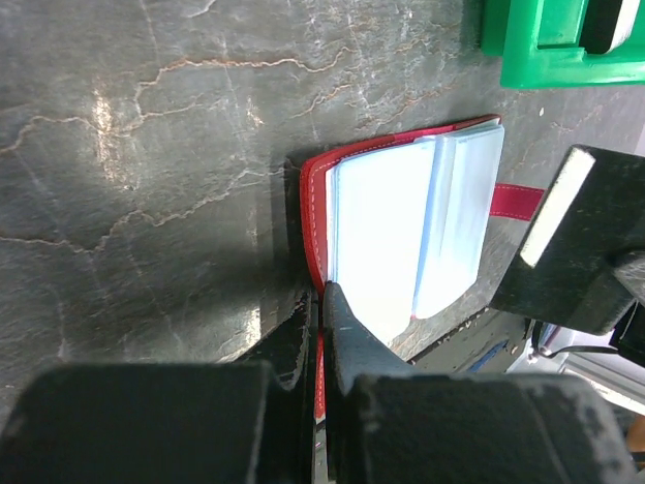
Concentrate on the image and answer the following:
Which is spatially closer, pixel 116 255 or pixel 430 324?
pixel 116 255

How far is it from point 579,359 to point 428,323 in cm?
65.8

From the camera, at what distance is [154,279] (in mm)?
111

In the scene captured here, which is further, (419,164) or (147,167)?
(419,164)

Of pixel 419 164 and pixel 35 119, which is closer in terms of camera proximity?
pixel 35 119

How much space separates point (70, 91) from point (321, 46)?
7.3 centimetres

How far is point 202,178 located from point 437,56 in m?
0.117

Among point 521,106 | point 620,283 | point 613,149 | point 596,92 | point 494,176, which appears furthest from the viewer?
point 613,149

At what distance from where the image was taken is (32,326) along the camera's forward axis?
93 mm

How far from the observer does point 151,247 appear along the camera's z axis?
0.352ft

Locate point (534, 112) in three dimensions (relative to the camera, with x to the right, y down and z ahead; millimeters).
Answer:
(142, -87, 267)

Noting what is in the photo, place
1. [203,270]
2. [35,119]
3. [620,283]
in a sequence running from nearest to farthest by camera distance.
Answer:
1. [35,119]
2. [203,270]
3. [620,283]

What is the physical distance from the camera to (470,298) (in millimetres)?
296

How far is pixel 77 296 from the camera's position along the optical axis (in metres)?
0.098

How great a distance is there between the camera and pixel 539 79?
0.523 ft

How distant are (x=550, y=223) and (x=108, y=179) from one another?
0.515 ft

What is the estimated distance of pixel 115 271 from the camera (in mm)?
102

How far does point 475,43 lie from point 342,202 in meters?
0.112

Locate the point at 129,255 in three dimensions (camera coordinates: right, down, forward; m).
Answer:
(-0.049, 0.004, 0.104)

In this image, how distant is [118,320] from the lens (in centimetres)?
10.7

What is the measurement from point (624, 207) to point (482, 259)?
141 mm

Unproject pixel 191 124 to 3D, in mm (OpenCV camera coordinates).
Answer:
(-34, -30, 104)

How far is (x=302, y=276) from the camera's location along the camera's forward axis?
15.4cm
